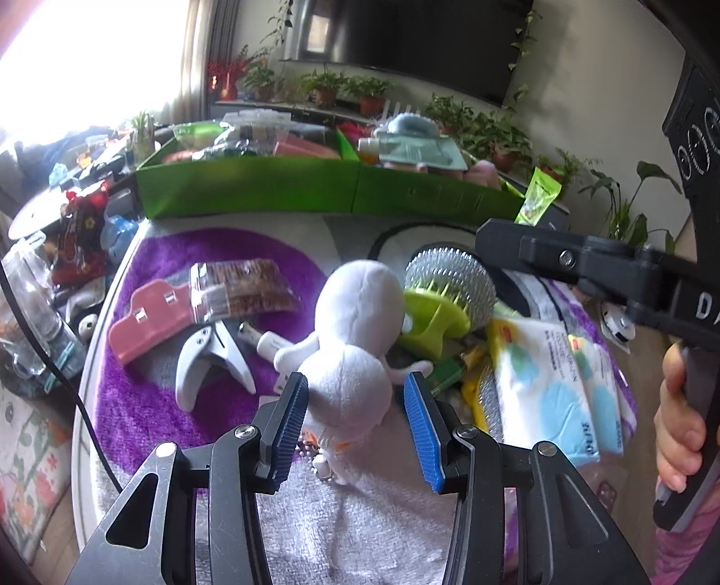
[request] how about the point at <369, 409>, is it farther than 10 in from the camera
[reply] No
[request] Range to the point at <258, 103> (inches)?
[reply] 61 in, roughly.
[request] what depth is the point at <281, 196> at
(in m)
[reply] That's 0.29 m.
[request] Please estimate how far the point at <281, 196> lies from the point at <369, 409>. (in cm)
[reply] ~26 cm
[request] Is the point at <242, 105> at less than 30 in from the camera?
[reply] No
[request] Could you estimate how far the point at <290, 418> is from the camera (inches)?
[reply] It's roughly 3 in from the lens.
